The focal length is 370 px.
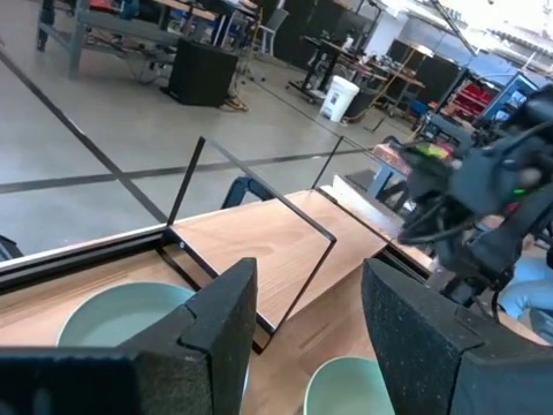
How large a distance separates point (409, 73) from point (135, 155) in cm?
369.3

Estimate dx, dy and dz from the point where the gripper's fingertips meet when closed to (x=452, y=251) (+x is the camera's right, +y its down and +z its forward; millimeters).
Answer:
(202, 34, 340)

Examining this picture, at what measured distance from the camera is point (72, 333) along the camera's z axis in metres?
0.357

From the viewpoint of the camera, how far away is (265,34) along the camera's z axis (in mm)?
4989

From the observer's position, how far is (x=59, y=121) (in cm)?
252.6

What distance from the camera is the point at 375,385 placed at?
1.510 feet

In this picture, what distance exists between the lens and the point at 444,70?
14.922ft

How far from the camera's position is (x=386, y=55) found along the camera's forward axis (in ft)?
15.858

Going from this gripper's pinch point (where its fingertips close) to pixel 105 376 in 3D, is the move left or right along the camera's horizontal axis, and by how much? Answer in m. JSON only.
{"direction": "left", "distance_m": 0.027}

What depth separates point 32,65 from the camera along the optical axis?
3.124 meters

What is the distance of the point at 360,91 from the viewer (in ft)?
15.906

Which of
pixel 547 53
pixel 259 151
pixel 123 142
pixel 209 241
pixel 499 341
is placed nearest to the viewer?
pixel 499 341

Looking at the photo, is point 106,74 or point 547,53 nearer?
point 106,74

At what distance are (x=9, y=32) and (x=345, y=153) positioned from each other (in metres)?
3.534

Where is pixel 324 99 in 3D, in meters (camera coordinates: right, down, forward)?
(0.688, -1.551, 5.380)

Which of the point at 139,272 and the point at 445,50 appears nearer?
the point at 139,272

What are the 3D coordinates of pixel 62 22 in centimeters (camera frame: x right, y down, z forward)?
(-202.9, -175.5, 353.8)

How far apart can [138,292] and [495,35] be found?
5.298 m

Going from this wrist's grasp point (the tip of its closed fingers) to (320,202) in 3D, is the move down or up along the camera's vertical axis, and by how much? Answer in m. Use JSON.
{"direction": "up", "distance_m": 0.031}

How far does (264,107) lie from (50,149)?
9.797ft

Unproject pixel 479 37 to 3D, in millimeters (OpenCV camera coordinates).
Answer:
(2465, -2061, 4475)

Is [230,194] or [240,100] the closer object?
[230,194]

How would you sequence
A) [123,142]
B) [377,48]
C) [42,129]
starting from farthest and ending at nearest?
[377,48], [123,142], [42,129]

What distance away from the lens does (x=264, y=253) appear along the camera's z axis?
0.541 metres

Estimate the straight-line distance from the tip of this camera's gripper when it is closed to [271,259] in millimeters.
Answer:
429

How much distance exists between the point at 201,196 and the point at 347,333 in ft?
6.736

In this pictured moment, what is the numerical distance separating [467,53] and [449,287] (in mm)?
4710
